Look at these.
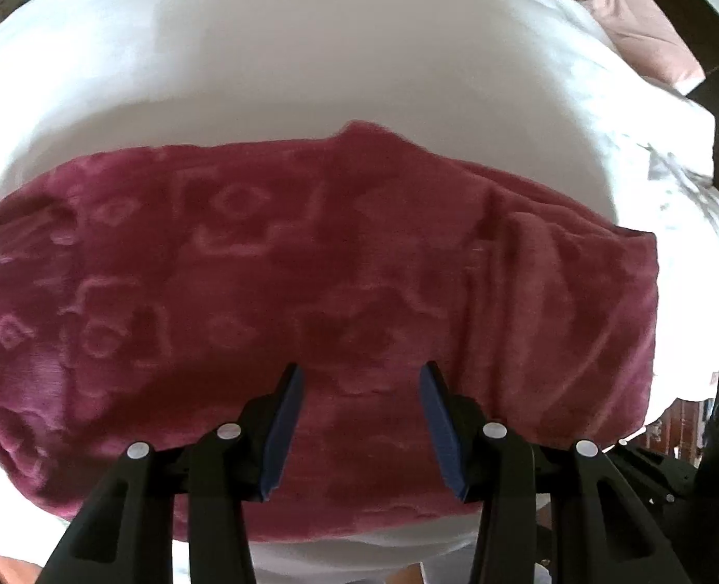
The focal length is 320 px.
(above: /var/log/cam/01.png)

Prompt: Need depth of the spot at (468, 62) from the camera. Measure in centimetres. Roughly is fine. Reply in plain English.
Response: Depth: 27 cm.

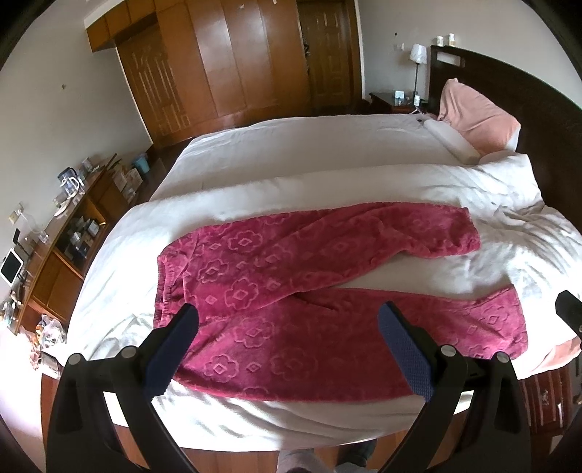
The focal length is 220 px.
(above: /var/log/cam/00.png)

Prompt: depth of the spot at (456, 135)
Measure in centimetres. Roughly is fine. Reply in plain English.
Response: The camera is 91 cm from the spot at (456, 135).

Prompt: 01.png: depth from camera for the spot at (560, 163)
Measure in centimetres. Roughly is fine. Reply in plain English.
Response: It's roughly 28 cm from the lens.

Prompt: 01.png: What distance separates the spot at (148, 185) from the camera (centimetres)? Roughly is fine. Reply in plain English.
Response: Maybe 15 cm.

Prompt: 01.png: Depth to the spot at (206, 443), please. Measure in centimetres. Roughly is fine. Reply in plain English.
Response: Estimated at 7 cm.

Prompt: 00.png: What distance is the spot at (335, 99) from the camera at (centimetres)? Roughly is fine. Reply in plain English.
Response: Roughly 284 cm from the viewpoint.

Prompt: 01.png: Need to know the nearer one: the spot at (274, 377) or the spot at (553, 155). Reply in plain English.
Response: The spot at (274, 377) is closer to the camera.

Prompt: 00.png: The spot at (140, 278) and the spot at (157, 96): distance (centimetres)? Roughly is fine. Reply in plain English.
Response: Estimated: 323 cm.

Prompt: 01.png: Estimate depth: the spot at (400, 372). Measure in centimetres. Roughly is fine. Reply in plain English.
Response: About 18 cm.

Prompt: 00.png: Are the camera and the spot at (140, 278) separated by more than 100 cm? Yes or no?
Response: No.

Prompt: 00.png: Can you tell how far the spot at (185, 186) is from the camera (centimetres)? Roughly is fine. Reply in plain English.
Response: I'd say 102 cm.

